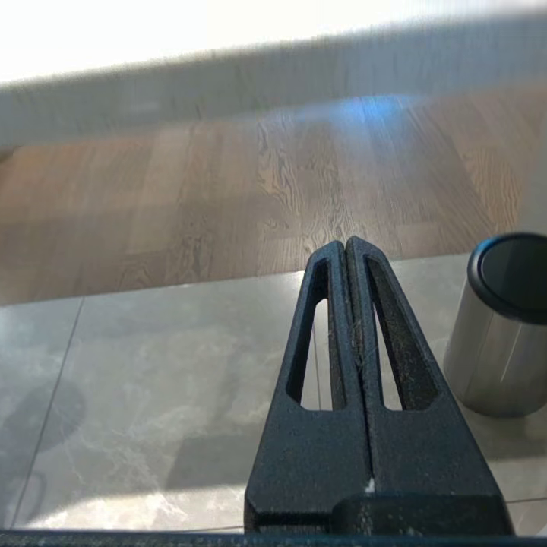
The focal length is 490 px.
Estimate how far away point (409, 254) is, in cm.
126.9
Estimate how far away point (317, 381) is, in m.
1.00
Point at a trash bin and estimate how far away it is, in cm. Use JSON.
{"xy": [529, 297], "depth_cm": 78.3}
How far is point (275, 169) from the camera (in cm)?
156.1
